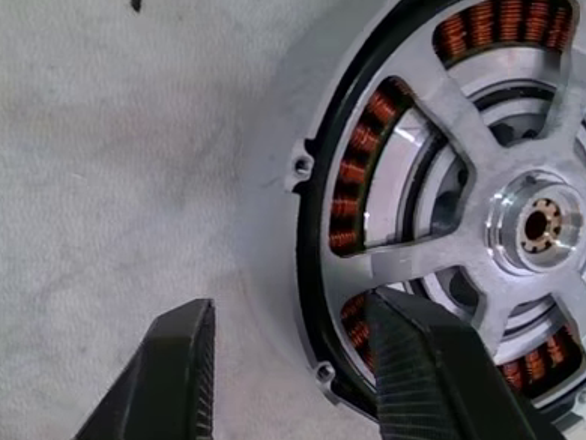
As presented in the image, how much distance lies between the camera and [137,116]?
0.118 meters

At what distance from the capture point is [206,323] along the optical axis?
8.6 cm

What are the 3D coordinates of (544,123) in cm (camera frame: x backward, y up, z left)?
(-12.4, 1.9, -4.9)

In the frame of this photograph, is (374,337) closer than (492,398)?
No

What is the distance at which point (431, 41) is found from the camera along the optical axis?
0.114 metres

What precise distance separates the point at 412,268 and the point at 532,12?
5.6cm

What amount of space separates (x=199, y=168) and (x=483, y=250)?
0.059 m

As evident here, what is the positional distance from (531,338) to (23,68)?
0.390 ft

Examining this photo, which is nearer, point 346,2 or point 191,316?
point 191,316

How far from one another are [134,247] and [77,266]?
1.2 centimetres

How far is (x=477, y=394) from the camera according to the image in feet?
0.222

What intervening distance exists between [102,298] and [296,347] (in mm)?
42

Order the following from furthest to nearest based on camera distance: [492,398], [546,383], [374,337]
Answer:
[546,383] → [374,337] → [492,398]

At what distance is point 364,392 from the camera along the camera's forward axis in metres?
0.120

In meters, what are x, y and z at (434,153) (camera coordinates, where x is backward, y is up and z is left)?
(-0.120, 0.013, -0.027)

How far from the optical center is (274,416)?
5.69 inches

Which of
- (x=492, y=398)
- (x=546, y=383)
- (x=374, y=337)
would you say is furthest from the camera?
(x=546, y=383)

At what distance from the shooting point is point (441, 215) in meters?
0.122

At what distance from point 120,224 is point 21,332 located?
3.0 cm

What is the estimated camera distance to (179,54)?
119mm

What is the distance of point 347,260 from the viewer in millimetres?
114

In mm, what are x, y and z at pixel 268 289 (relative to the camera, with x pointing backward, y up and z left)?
(-118, -14, 5)

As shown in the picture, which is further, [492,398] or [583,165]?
[583,165]
